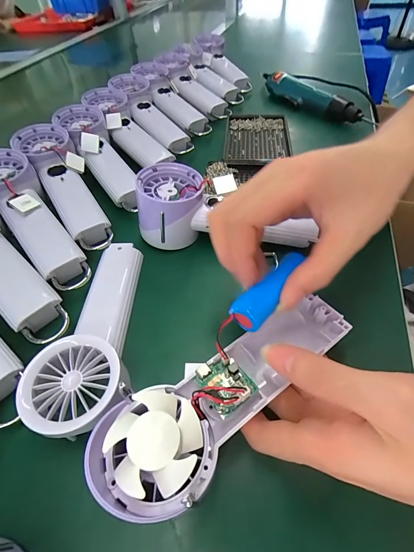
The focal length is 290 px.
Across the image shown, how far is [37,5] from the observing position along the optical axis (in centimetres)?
128.3

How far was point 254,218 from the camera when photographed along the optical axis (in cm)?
16.9

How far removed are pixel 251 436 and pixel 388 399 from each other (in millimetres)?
80

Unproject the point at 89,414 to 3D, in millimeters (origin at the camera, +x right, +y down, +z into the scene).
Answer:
(-69, 82, 173)

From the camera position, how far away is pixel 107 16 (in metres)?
1.085

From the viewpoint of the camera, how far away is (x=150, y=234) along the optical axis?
28.5cm

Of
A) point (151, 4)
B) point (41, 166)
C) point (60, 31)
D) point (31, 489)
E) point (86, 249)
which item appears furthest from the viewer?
point (151, 4)

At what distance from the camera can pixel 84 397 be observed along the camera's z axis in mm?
181

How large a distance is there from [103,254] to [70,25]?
44.43 inches

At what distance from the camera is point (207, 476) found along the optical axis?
14.7 cm

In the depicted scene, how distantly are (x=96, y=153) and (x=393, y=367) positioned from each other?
379mm

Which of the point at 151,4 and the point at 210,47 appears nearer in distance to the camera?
the point at 210,47

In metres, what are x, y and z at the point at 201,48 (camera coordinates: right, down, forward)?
(-0.012, -0.472, 0.608)

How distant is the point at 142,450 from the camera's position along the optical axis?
142 mm

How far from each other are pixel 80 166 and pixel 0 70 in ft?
2.873

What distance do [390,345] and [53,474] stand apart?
26.1cm

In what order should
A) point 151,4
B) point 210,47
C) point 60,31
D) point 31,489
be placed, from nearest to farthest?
1. point 31,489
2. point 210,47
3. point 60,31
4. point 151,4

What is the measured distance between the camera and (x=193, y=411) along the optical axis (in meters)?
0.154

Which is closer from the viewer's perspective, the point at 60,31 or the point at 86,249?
the point at 86,249

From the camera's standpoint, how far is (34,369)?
0.630 ft

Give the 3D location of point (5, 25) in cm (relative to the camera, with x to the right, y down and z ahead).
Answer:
(-67.5, -84.0, 97.9)

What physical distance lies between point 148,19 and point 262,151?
1.778 meters

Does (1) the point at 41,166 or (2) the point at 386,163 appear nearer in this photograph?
(2) the point at 386,163
